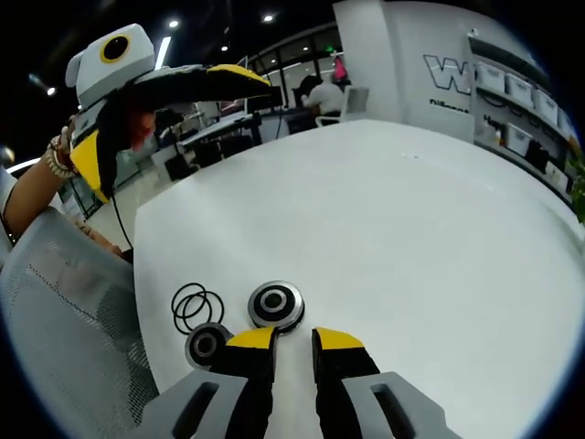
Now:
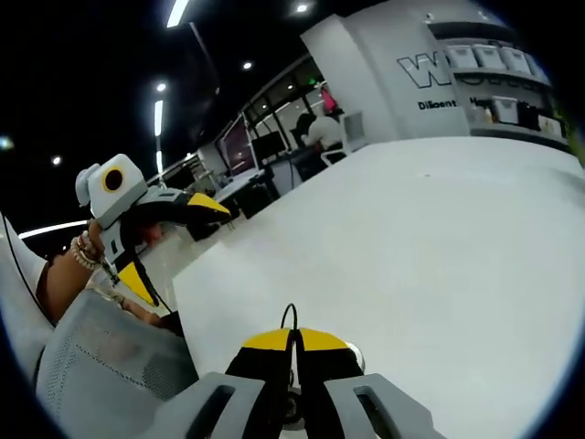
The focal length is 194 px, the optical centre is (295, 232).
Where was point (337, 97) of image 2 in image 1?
[350, 69]
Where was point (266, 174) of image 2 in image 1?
[253, 119]
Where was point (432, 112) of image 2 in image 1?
[442, 111]
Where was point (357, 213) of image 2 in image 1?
[339, 171]
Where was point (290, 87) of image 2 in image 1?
[305, 48]
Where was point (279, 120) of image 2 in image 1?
[284, 77]
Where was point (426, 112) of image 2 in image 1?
[435, 109]
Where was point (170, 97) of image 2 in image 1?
[178, 34]
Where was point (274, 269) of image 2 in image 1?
[240, 207]
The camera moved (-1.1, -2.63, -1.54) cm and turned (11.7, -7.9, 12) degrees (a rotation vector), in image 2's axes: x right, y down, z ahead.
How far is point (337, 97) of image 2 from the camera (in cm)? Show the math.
Match in image 1: (350, 69)
Lens distortion: too large to triangulate
Depth by eye ≈ 195.2 cm
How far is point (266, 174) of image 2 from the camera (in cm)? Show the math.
Match in image 1: (253, 119)
Lens distortion: too large to triangulate
Depth by eye ≈ 71.7 cm
